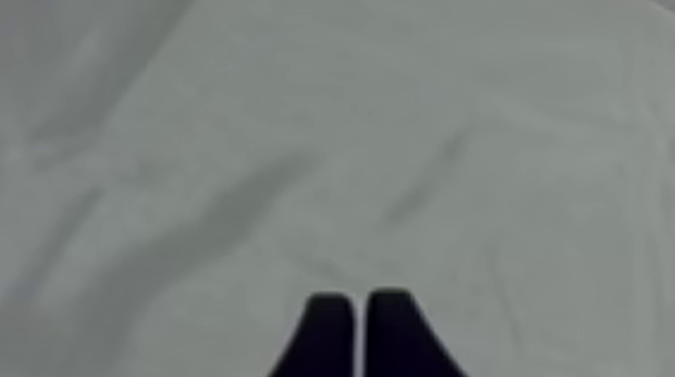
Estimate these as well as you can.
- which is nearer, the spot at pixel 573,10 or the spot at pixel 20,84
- The spot at pixel 20,84.
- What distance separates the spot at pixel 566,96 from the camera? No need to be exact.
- 53cm.
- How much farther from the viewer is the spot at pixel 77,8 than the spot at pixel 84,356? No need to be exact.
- 13cm.
